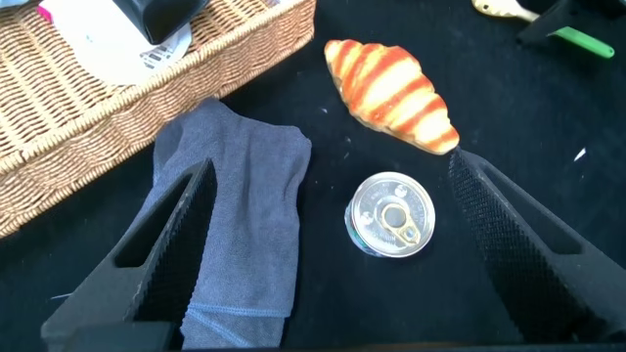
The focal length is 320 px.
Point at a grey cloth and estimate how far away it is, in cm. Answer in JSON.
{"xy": [257, 152], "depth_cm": 26.9}
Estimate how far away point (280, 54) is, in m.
0.310
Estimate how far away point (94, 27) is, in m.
0.277
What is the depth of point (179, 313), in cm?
8.8
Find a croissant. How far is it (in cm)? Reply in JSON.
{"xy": [394, 103], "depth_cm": 27.8}
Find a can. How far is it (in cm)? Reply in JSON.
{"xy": [389, 210], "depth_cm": 24.6}
